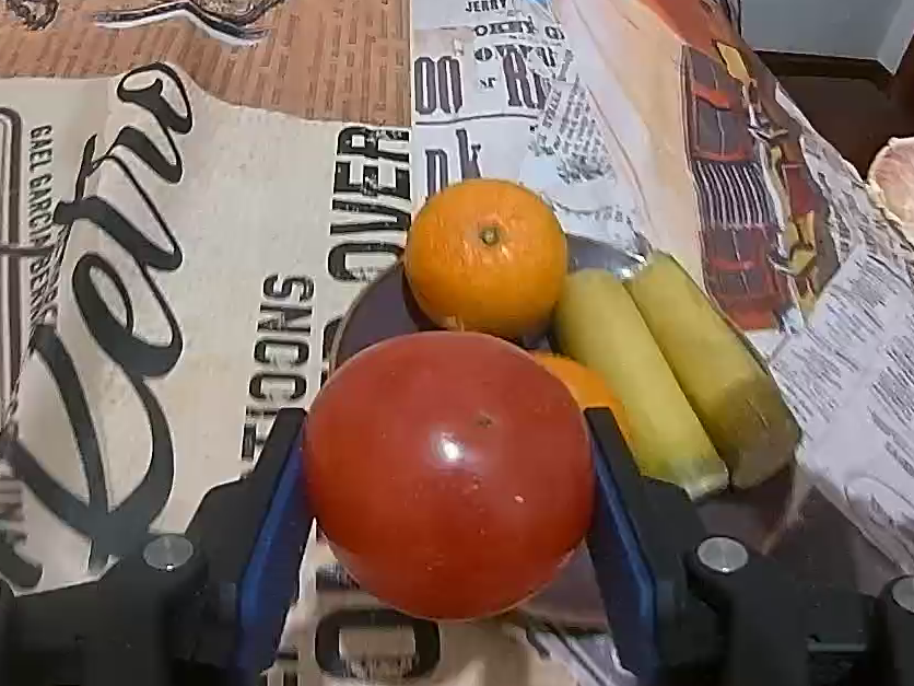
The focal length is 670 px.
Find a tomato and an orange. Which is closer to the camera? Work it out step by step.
Tomato: at (444, 454), depth: about 8.9 cm
Orange: at (487, 252), depth: about 25.6 cm
Compare the depths: 8.9 < 25.6
Closer to the camera: tomato
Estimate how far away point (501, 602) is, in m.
0.09
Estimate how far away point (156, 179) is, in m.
0.31
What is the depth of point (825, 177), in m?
0.43
